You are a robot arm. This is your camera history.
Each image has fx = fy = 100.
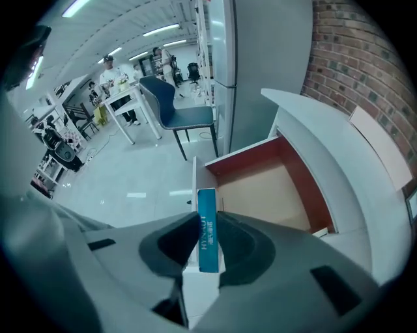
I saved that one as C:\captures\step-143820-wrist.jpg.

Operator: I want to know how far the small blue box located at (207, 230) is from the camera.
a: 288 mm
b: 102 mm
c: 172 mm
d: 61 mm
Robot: b
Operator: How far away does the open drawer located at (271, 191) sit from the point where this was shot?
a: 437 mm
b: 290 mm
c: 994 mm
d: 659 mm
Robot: b
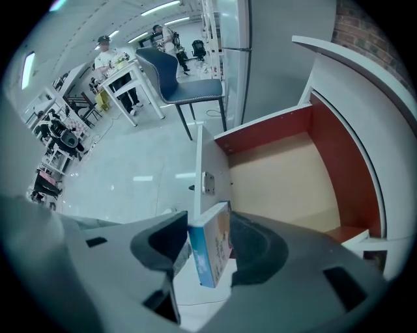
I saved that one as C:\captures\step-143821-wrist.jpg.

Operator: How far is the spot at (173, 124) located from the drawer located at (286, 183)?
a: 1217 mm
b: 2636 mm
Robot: a
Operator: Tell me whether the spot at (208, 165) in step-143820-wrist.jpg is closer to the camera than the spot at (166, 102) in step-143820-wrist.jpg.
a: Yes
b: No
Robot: a
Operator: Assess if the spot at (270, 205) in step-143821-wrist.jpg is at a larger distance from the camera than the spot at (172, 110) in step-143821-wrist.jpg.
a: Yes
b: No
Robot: b
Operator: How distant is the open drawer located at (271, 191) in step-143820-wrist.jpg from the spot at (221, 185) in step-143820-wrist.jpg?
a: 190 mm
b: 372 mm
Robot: a
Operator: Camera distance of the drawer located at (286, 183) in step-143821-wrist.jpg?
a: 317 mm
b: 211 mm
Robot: b
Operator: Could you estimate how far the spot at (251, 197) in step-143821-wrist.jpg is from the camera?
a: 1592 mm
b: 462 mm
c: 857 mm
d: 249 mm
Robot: d
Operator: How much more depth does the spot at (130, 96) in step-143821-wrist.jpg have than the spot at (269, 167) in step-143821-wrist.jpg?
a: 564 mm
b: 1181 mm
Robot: b
